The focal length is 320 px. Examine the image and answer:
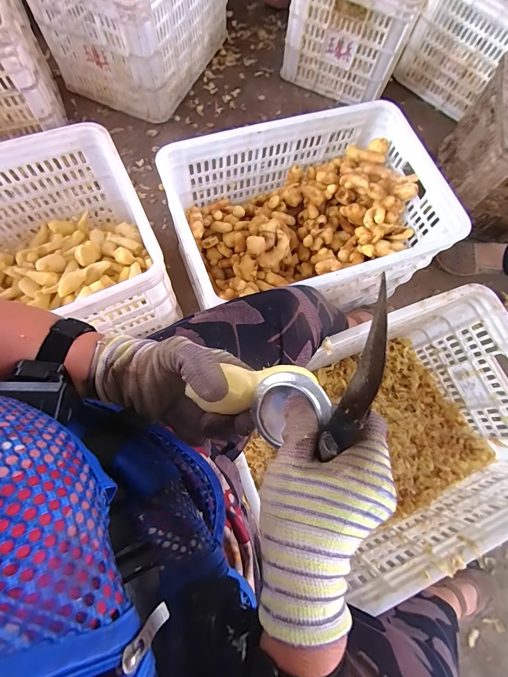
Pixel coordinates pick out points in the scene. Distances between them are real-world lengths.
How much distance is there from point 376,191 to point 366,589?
2.350 feet

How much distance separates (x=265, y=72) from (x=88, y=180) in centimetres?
79.7

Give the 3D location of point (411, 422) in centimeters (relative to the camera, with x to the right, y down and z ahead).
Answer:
(34.2, 18.2, 68.8)

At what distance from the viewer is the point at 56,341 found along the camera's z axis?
0.27 m

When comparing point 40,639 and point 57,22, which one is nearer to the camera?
point 40,639

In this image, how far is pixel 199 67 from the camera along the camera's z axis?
3.322 ft

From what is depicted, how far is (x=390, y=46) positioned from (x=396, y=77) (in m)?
0.26

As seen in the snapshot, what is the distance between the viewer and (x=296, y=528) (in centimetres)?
18.2

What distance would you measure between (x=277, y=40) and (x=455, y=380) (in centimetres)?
127.5

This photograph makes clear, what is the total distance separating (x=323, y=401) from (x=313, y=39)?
3.902ft

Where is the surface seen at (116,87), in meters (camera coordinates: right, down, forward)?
(-0.390, -0.709, 0.899)

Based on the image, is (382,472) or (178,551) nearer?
(382,472)

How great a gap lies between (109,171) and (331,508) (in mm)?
759

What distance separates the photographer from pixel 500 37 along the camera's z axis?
87.6cm

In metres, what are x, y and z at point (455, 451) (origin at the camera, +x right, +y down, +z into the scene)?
(0.421, 0.237, 0.664)

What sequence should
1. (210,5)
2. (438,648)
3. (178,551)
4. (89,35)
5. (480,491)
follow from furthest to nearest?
(210,5) > (89,35) > (480,491) > (438,648) > (178,551)

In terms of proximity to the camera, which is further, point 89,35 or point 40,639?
point 89,35

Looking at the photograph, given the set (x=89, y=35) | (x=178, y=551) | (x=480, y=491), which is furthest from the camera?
(x=89, y=35)

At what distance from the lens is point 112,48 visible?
0.81 m

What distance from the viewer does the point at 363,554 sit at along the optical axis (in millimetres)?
531

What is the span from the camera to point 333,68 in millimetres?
986

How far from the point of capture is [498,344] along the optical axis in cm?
56.8

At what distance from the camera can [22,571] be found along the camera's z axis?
135 mm
